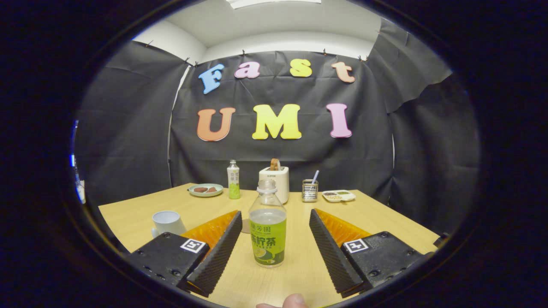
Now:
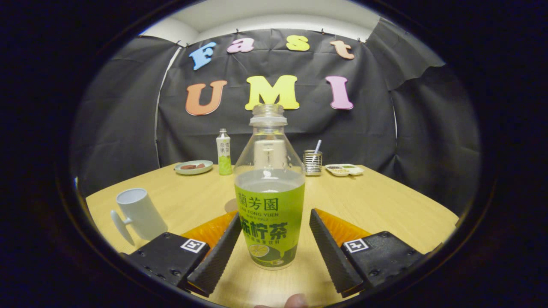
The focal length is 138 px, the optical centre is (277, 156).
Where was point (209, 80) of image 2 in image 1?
[219, 106]
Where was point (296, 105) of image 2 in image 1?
[298, 135]
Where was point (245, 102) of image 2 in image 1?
[252, 132]
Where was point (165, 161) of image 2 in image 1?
[176, 180]
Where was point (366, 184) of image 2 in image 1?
[357, 209]
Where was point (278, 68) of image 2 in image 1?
[282, 96]
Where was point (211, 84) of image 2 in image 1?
[221, 110]
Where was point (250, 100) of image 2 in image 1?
[256, 130]
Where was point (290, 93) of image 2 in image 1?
[293, 123]
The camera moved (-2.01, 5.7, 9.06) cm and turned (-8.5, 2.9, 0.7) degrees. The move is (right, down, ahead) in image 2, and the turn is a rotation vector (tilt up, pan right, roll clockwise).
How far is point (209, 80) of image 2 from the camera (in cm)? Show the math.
Same point in image 1: (219, 106)
Lens distortion: too large to triangulate
Depth ≈ 75.1 cm
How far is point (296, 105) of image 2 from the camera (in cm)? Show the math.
Same point in image 1: (298, 135)
Lens distortion: too large to triangulate
Depth ≈ 76.7 cm
